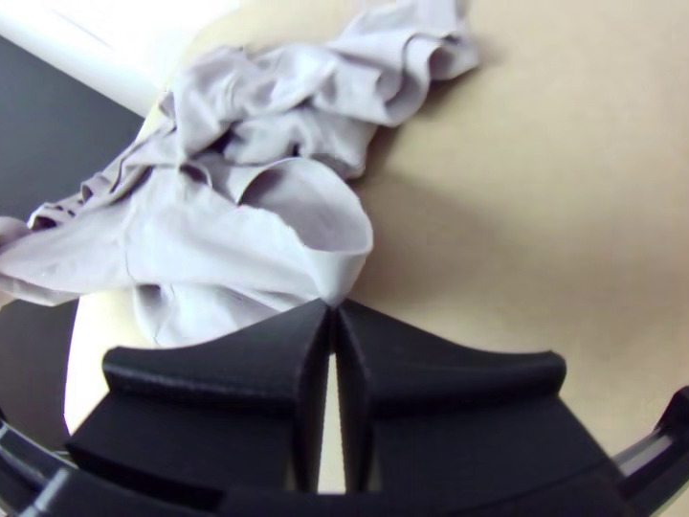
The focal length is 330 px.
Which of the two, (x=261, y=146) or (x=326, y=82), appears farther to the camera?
(x=261, y=146)

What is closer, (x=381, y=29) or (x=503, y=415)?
(x=503, y=415)

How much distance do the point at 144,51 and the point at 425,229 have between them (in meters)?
0.765

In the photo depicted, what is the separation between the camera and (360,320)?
7.8cm

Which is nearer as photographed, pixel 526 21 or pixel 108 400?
pixel 108 400

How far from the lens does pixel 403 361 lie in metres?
0.052

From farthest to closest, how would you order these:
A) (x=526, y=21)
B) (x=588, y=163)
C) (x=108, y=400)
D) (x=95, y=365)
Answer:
(x=95, y=365) > (x=526, y=21) > (x=588, y=163) > (x=108, y=400)

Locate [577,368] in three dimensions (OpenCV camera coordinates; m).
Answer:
(0.081, 0.041, 0.089)

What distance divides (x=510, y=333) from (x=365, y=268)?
0.067 meters

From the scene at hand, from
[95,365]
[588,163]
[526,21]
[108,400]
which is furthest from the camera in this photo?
[95,365]

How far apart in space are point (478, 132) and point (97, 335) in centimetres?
41.6

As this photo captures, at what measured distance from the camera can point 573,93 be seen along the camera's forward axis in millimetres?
107

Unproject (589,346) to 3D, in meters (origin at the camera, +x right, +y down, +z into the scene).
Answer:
(0.085, 0.034, 0.089)

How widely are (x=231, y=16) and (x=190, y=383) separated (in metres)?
0.469

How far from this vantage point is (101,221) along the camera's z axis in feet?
0.726

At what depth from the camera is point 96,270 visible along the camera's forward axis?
0.199 metres

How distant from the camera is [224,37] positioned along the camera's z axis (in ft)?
1.037

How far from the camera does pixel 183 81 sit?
149 mm

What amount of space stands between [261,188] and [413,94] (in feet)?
0.278

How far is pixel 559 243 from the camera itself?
10.3 centimetres

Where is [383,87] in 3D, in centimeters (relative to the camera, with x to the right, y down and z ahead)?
(1.7, -7.3, 12.8)

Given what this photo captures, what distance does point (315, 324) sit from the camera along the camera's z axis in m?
0.076

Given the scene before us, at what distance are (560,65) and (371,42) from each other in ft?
0.312
